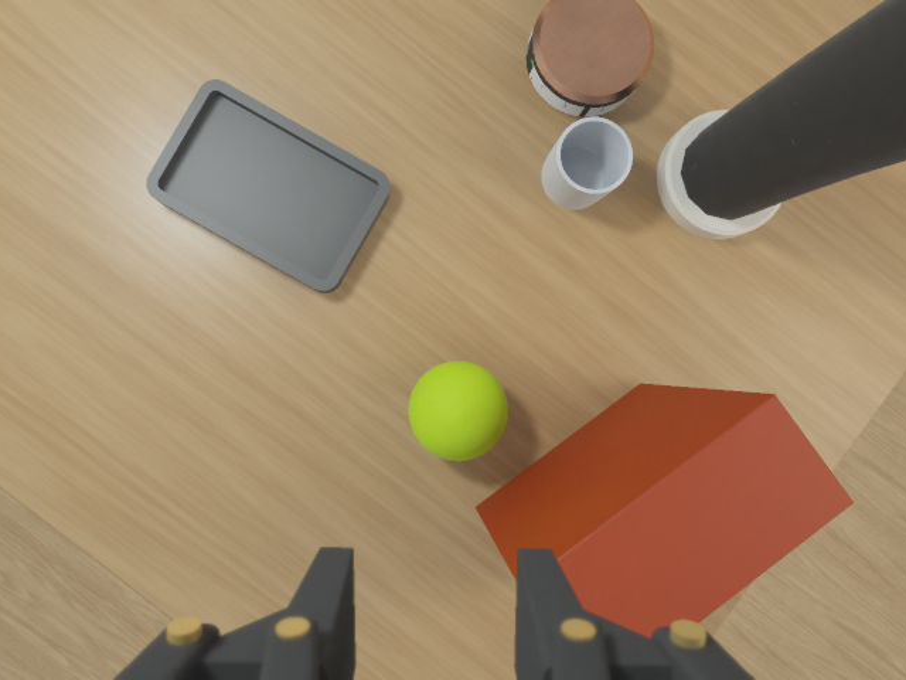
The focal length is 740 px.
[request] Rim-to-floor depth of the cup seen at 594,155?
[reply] 5 cm
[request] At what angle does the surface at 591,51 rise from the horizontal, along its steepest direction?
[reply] 0 deg
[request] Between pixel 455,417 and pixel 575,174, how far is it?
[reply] 20 cm
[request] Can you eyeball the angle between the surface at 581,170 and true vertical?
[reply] 90 deg
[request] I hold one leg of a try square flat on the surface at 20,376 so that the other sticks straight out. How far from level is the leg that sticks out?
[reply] 90 deg
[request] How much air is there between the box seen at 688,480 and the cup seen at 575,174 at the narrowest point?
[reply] 13 cm
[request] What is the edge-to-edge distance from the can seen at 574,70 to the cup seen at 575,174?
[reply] 2 cm
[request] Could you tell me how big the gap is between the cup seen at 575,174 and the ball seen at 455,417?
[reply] 13 cm
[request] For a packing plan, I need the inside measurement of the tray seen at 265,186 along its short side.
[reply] 8 cm
